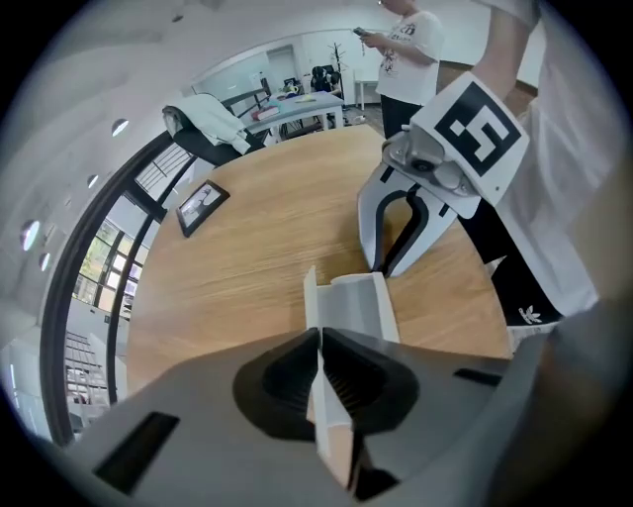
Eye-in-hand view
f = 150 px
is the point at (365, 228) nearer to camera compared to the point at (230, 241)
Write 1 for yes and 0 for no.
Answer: 1
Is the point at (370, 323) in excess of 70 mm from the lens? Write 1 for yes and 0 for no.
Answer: 1
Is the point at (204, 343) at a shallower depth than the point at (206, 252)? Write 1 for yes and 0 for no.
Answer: 1
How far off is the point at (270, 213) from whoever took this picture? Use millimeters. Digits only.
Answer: 279
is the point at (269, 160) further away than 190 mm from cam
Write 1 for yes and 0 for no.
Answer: 1
